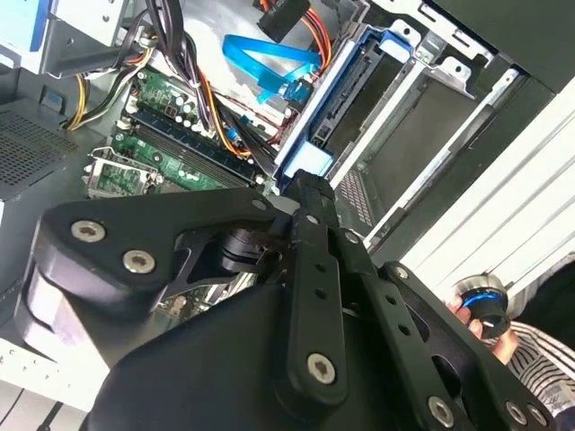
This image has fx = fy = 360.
Input: Point x=454, y=171 is how far from point x=182, y=171, in m? No need to be exact.
Output: 0.27 m.
Input: How long would a straight line from point x=161, y=83 to point x=98, y=235 be, in m? No need to be exact.
Output: 0.32 m.
Input: How far does point x=98, y=235 lie from the point of view of this shot, in m? No need to be exact.
Output: 0.07 m.
Input: Is point x=182, y=171 nearer the camera than point x=454, y=171, or is it the reverse?
Output: Point x=454, y=171.
Input: which one closer to camera, point x=187, y=232 or point x=479, y=316?
Output: Point x=187, y=232.
Input: Point x=479, y=316 to point x=187, y=232, how far, in m? No need to be exact.
Output: 0.44 m.
